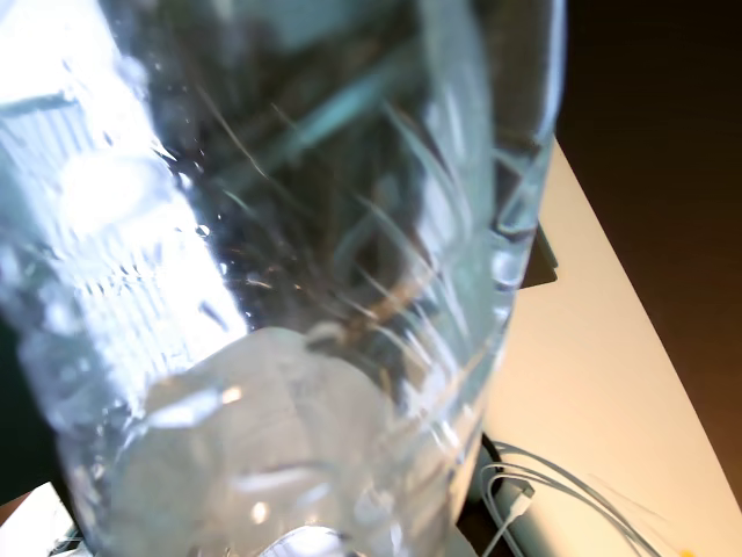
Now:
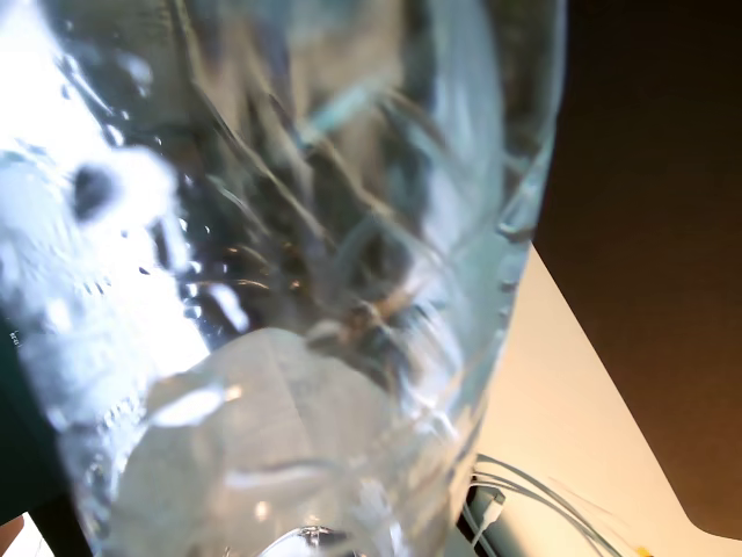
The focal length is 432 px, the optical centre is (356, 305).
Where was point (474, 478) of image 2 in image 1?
[501, 470]
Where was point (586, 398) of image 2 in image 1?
[639, 390]
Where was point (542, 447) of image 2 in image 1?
[581, 440]
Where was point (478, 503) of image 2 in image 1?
[504, 495]
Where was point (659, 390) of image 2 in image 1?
[727, 383]
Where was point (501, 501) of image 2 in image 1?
[530, 495]
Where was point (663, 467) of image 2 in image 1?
[722, 465]
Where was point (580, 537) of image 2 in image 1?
[616, 536]
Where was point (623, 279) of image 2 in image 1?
[699, 259]
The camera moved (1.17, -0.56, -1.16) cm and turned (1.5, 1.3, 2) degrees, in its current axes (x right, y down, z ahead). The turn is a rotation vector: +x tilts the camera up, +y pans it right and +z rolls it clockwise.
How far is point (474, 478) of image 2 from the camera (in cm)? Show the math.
Same point in image 1: (501, 470)
Lens distortion: small
With the camera's turn undone = (501, 470) rotated by (-1.5, -1.3, -2) degrees = (497, 477)
Parallax in x = 497 - 474 = 23 px
Pixels from centre = 497 - 356 = 141 px
Depth = (focal length · move right - pixels from centre · move ahead) / parallax = (432 · 1.17 - 141 · (-1.16)) / 23 = (505.44 - (-163.56)) / 23 = 669 / 23 = 29.1 cm
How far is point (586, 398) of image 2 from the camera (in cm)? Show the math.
Same point in image 1: (639, 390)
Lens distortion: small
With the camera's turn undone = (639, 390) rotated by (-1.5, -1.3, -2) degrees = (630, 391)
Parallax in x = 630 - 586 = 44 px
Pixels from centre = 630 - 356 = 274 px
Depth = (focal length · move right - pixels from centre · move ahead) / parallax = (432 · 1.17 - 274 · (-1.16)) / 44 = (505.44 - (-317.84)) / 44 = 823.28 / 44 = 18.7 cm
